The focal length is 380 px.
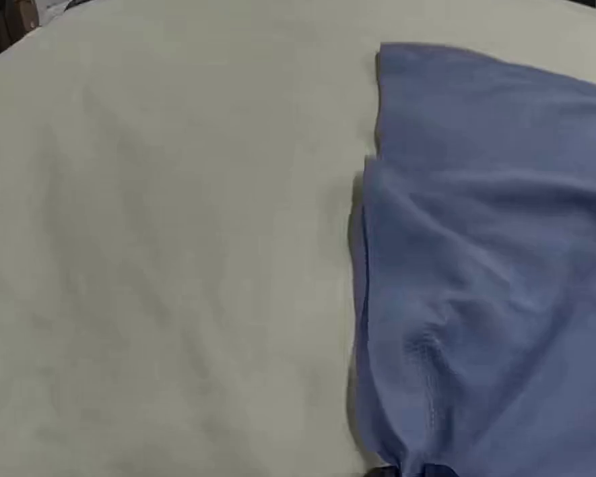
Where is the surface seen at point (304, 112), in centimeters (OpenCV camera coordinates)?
(0.1, -7.5, 22.4)

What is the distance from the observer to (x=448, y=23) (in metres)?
0.36

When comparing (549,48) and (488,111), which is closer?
(488,111)

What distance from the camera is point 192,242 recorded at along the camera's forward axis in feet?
0.55

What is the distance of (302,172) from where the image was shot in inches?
7.42

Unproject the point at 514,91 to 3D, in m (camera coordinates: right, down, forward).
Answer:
(0.148, -0.114, 0.238)

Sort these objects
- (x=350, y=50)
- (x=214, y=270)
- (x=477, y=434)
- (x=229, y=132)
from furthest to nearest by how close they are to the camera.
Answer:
1. (x=350, y=50)
2. (x=229, y=132)
3. (x=214, y=270)
4. (x=477, y=434)

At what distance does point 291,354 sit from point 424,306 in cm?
5.8

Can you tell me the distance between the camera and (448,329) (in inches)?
5.60

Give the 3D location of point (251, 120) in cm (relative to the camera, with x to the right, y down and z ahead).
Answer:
(-2.9, -6.9, 22.2)

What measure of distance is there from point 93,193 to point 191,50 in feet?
0.61

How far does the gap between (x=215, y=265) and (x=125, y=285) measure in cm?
4.1

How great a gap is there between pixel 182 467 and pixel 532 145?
246 mm

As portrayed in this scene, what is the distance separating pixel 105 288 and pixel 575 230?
231 millimetres

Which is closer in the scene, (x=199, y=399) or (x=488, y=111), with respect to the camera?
(x=199, y=399)

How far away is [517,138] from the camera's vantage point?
0.21 metres

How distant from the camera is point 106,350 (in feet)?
0.46

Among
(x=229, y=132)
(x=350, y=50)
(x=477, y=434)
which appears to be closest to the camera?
(x=477, y=434)

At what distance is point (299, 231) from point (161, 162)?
0.310 feet

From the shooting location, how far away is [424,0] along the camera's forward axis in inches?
17.29

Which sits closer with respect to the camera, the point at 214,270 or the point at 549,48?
the point at 214,270

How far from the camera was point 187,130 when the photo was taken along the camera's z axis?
223mm

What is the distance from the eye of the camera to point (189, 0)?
48.9 cm
